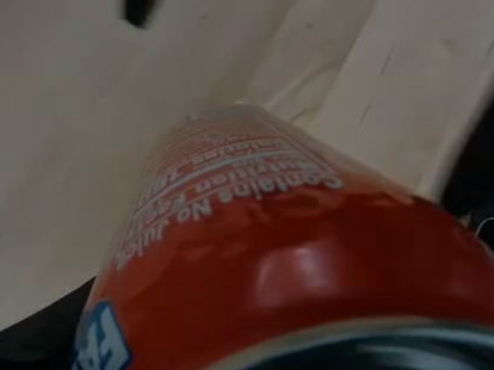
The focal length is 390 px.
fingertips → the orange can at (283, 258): 0.06 meters
